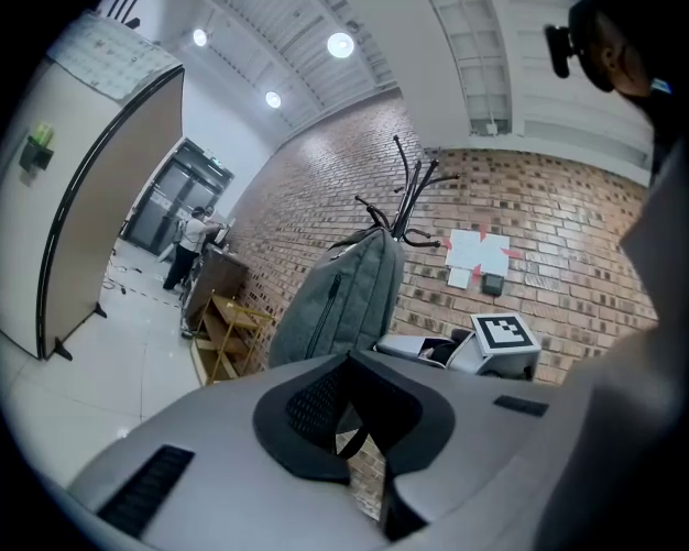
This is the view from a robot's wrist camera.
Prompt: Is the separation between the spot at [327, 307] and the camera under 0.1 m? Return JSON.
Response: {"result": false}

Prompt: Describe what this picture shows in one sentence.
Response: A fisheye view of an indoor room shows a grey bag by a dark coat rack, a long wall, a partition on the left and people in the space.

Prompt: Would you say the surface at [308, 231] or the surface at [276, 219] is farther from the camera? Return JSON.
Response: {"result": "surface at [276, 219]"}

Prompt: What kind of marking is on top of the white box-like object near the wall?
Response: It has a black-and-white square marker pattern, like a fiducial tag.

Prompt: Work out how far the surface at [416, 175] is from the camera's viewpoint. (Unit: m) Roughly is fine. Return JSON.
Response: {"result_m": 0.6}

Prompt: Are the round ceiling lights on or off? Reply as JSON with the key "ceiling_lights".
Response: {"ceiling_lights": "on"}

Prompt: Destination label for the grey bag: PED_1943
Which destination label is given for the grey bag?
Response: PED_1943

Prompt: Is the surface at [243, 244] in excess of 1 m from the lens? Return JSON.
Response: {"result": true}

